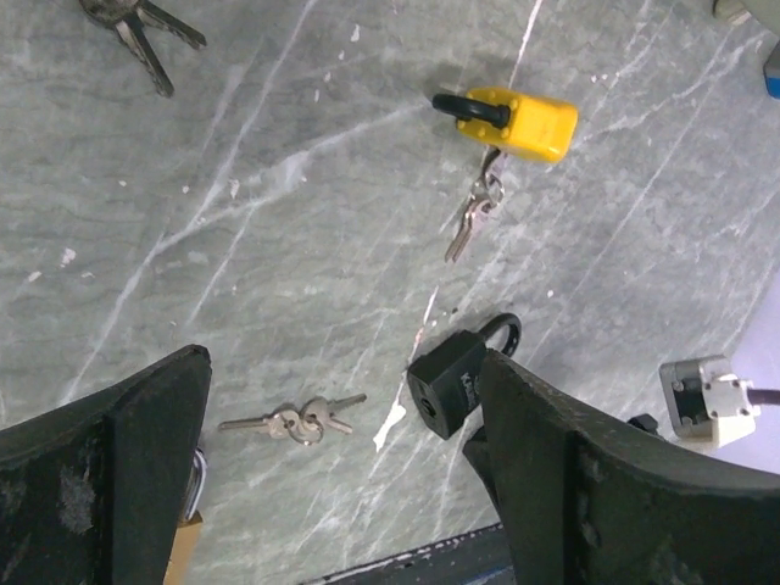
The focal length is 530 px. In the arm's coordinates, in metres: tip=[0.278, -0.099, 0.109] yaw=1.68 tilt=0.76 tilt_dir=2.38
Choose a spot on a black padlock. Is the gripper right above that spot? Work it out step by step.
Black padlock: at (444, 372)
Going straight down, the gripper lands at: (214, 256)
Gap right in the picture ≈ 0.121 m
Gap up in the picture ≈ -0.091 m
Picture right, in the arm's axes = (cos(yaw), sin(yaw)) = (cos(1.68), sin(1.68)) = (-0.109, 0.994)
Picture up, in the arm's axes = (-sin(yaw), cos(yaw)) = (-0.994, -0.109)
Move = gap right · picture right + gap up · picture up = 0.121 · (-0.109, 0.994) + (-0.091) · (-0.994, -0.109) = (0.077, 0.130) m
Target = tip + move = (0.278, -0.099) + (0.077, 0.130) = (0.355, 0.031) m
Length of the move = √(0.077² + 0.130²) = 0.151 m
Lined up (within 0.02 m)? 0.151 ≥ 0.02, so no
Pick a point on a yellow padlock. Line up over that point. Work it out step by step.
Yellow padlock: at (523, 122)
Going straight down, the gripper lands at: (214, 256)
Gap right in the picture ≈ 0.130 m
Gap up in the picture ≈ 0.051 m
Picture right, in the arm's axes = (cos(yaw), sin(yaw)) = (cos(1.68), sin(1.68)) = (-0.109, 0.994)
Picture up, in the arm's axes = (-sin(yaw), cos(yaw)) = (-0.994, -0.109)
Move = gap right · picture right + gap up · picture up = 0.130 · (-0.109, 0.994) + 0.051 · (-0.994, -0.109) = (-0.065, 0.124) m
Target = tip + move = (0.278, -0.099) + (-0.065, 0.124) = (0.213, 0.025) m
Length of the move = √((-0.065)² + 0.124²) = 0.140 m
Lined up before moving (within 0.02 m)? 0.140 ≥ 0.02, so no
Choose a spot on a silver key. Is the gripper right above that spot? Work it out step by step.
Silver key: at (318, 411)
Going straight down, the gripper lands at: (214, 256)
Gap right in the picture ≈ 0.049 m
Gap up in the picture ≈ -0.103 m
Picture right, in the arm's axes = (cos(yaw), sin(yaw)) = (cos(1.68), sin(1.68)) = (-0.109, 0.994)
Picture up, in the arm's axes = (-sin(yaw), cos(yaw)) = (-0.994, -0.109)
Move = gap right · picture right + gap up · picture up = 0.049 · (-0.109, 0.994) + (-0.103) · (-0.994, -0.109) = (0.097, 0.060) m
Target = tip + move = (0.278, -0.099) + (0.097, 0.060) = (0.375, -0.039) m
Length of the move = √(0.097² + 0.060²) = 0.114 m
Lined up (within 0.02 m)? 0.114 ≥ 0.02, so no
